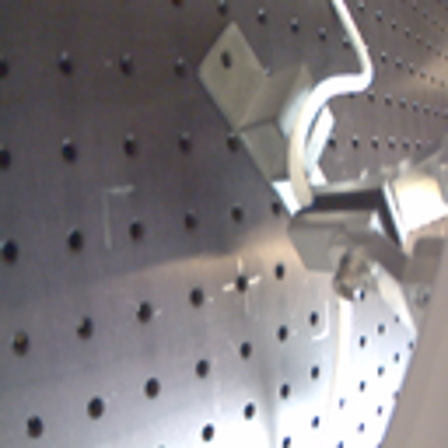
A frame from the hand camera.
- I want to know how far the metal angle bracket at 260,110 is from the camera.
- 15.8 cm
